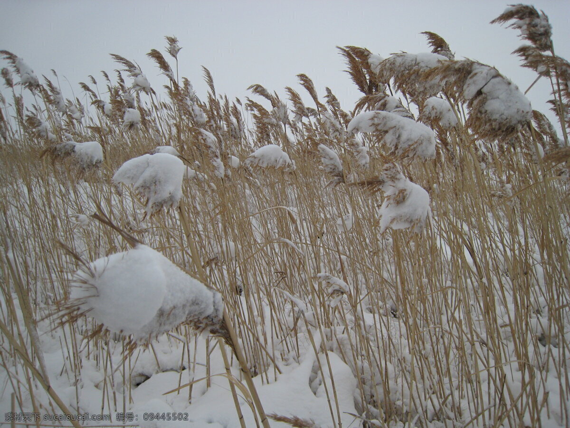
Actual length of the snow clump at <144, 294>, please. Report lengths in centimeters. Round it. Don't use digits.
twenty-one centimetres
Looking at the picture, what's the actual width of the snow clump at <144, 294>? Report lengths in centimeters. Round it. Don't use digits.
thirteen centimetres
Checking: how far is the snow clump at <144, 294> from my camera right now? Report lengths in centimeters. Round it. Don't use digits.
forty-four centimetres
